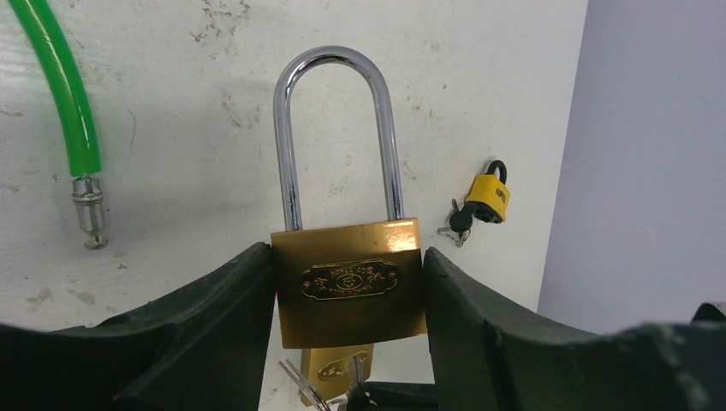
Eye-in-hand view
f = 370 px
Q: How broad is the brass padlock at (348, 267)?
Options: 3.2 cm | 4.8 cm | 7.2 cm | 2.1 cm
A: 4.8 cm
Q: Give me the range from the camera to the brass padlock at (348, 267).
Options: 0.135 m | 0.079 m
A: 0.135 m
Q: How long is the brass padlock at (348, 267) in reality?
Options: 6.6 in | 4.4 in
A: 4.4 in
